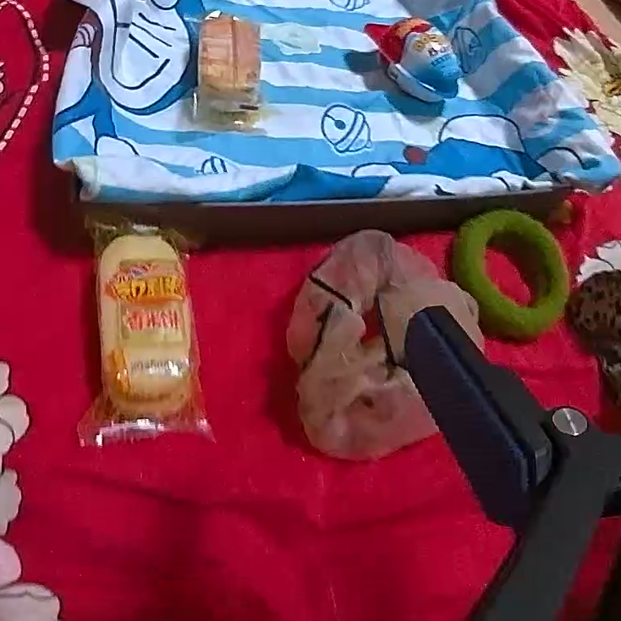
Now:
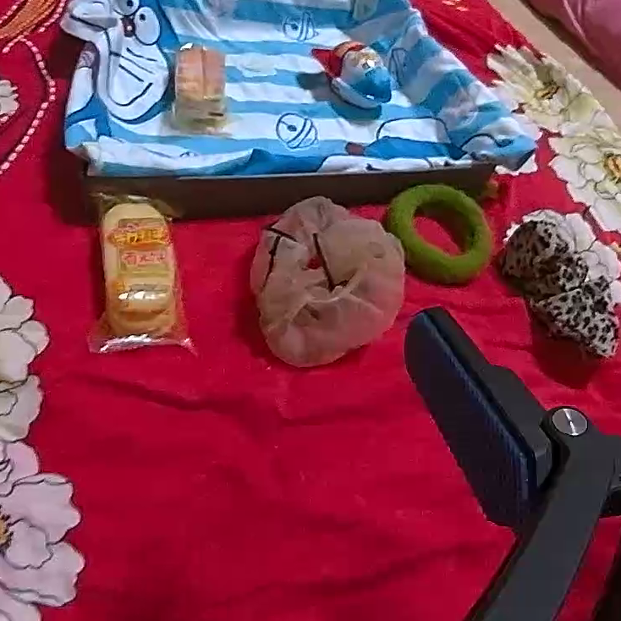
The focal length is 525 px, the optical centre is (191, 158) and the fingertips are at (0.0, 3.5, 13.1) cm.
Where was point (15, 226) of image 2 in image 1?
out of view
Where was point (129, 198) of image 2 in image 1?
[134, 228]
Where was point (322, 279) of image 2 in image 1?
[382, 358]
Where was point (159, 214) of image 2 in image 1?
[173, 252]
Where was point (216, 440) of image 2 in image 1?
[235, 550]
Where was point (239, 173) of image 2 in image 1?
[277, 198]
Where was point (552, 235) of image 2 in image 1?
out of view
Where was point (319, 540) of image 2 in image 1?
out of view
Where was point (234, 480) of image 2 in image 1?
[256, 601]
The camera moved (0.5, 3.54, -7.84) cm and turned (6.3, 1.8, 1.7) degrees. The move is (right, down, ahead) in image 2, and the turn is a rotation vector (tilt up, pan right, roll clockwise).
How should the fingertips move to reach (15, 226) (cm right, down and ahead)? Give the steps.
Same point in image 1: out of view, so can't triangulate
Depth by eye: about 30.6 cm
Right of the camera: about -10.8 cm
Down from the camera: about 4.1 cm
Offset = (right, down, depth) - fingertips = (-10.8, 4.1, 30.6) - (0.0, 3.5, 13.1) = (-10.8, 0.6, 17.5) cm
Between the fingers? no
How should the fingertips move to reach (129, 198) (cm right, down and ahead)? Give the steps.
Same point in image 1: (134, 228)
Lens distortion: small
With the camera's turn undone = (134, 228) rotated by (-6.3, -1.8, -1.7) degrees = (119, 290)
Parallax in y = 290 - 198 = 92 px
Pixels from centre = 290 - 158 = 132 px
Depth = (focal length * move down - pixels from centre * move ahead) / parallax = (525 * 3.54 - 132 * (-7.84)) / 92 = (1858.5 - (-1034.88)) / 92 = 2893.38 / 92 = 31.4 cm
Right of the camera = (x - centre x) * depth / focal length = (129 - 191) * 31.4 / 525 = -3.7 cm
Down from the camera = (y - centre y) * depth / focal length = (198 - 158) * 31.4 / 525 = 2.4 cm
Offset = (right, down, depth) - fingertips = (-3.7, 2.4, 31.4) - (0.0, 3.5, 13.1) = (-3.7, -1.1, 18.3) cm
Between the fingers? no
